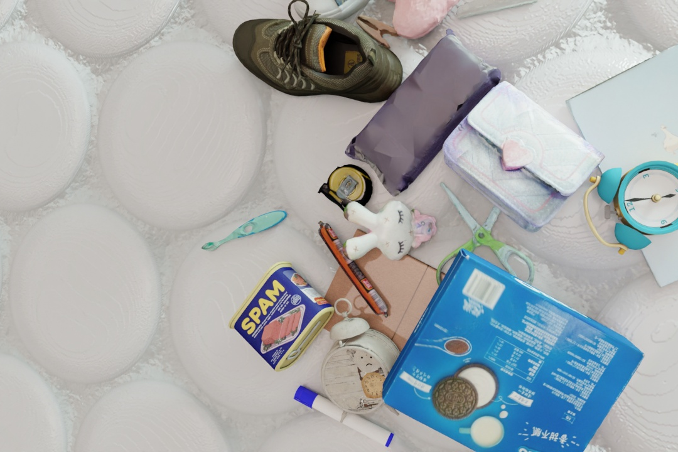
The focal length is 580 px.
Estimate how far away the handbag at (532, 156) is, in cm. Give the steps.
Endpoints: (468, 113), (568, 197)
True span: about 15.7 cm
Span in the image = sqrt((568 - 468)^2 + (197 - 113)^2) = 131 px
Depth = focal length * true span / span in the image = 580 * 15.7 / 131 = 69.5 cm
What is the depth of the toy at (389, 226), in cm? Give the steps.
Endpoints: (347, 220), (434, 219)
True span: about 11.1 cm
Span in the image = sqrt((434 - 347)^2 + (220 - 219)^2) = 87 px
Depth = focal length * true span / span in the image = 580 * 11.1 / 87 = 74.0 cm
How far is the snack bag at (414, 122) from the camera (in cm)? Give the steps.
Endpoints: (480, 59), (378, 177)
True span: about 19.7 cm
Span in the image = sqrt((480 - 378)^2 + (177 - 59)^2) = 156 px
Depth = focal length * true span / span in the image = 580 * 19.7 / 156 = 73.2 cm
